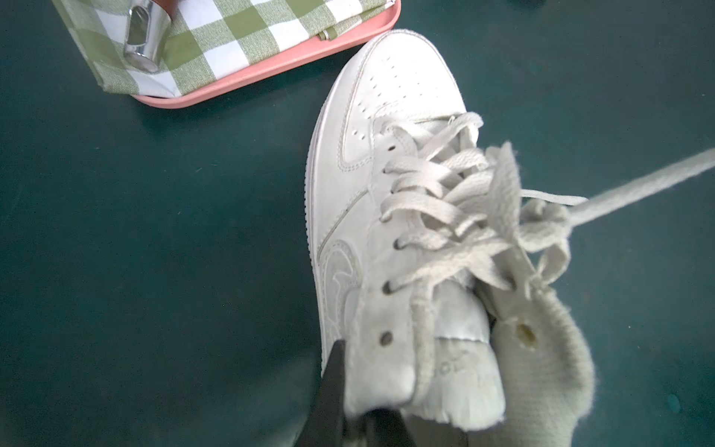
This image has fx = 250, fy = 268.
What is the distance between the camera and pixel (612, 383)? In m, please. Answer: 0.182 m
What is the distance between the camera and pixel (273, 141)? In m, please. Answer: 0.173 m
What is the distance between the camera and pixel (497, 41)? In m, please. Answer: 0.231 m
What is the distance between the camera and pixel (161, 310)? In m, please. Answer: 0.142 m
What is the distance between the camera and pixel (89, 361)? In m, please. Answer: 0.132 m
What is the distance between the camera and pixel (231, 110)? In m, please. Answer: 0.173 m
